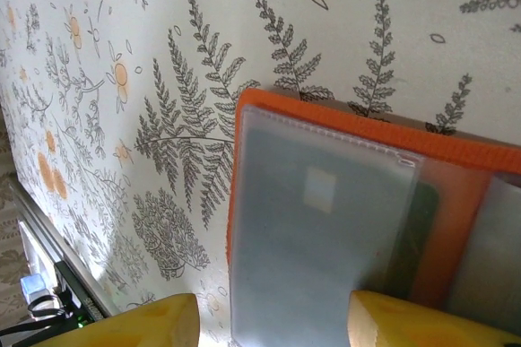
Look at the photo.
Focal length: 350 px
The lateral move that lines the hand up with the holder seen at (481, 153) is 1.6 inches to the right.
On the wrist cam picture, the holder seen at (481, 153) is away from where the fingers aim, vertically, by 1.8 inches up.
